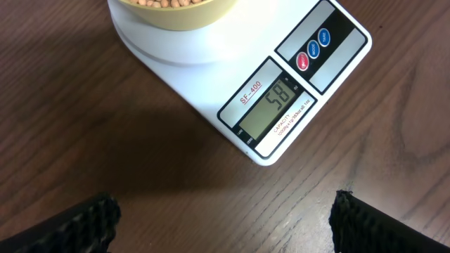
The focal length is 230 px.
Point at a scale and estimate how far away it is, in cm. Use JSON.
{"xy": [256, 67], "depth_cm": 18.8}
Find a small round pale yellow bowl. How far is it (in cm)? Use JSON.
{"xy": [188, 17], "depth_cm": 14.4}
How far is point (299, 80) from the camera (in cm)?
19.1
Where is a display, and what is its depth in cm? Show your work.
Pixel: (278, 95)
Opposite edges: (246, 131), (287, 87)
Size in the image = √((287 - 246)² + (131 - 87)²) = 60 px
True size ≈ 5.1 cm
Distance from the camera = focal length × true size / size in the image = 230 × 5.1 / 60 = 19.6 cm
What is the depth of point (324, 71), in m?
0.193
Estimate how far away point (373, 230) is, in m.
0.073
